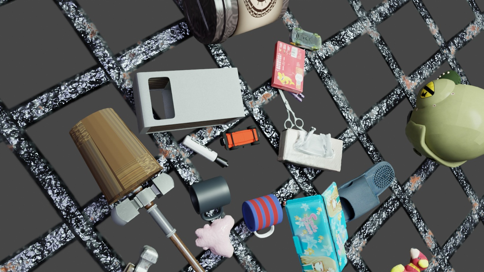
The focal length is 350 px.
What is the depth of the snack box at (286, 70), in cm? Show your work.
Opposite edges: (291, 45), (286, 91)
True size ~ 12.8 cm
Size in the image = sqrt((291 - 286)**2 + (91 - 45)**2) = 46 px
Depth = focal length * true size / size in the image = 350 * 12.8 / 46 = 97.4 cm
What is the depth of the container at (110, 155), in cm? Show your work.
Opposite edges: (87, 115), (135, 189)
True size ~ 18.5 cm
Size in the image = sqrt((135 - 87)**2 + (189 - 115)**2) = 88 px
Depth = focal length * true size / size in the image = 350 * 18.5 / 88 = 73.6 cm
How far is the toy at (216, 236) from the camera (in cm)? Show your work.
Opposite edges: (227, 215), (227, 257)
True size ~ 10.1 cm
Size in the image = 257 - 215 = 42 px
Depth = focal length * true size / size in the image = 350 * 10.1 / 42 = 84.2 cm
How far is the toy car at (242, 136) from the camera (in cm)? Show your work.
Opposite edges: (220, 142), (258, 134)
True size ~ 9.9 cm
Size in the image = sqrt((258 - 220)**2 + (142 - 134)**2) = 39 px
Depth = focal length * true size / size in the image = 350 * 9.9 / 39 = 88.8 cm
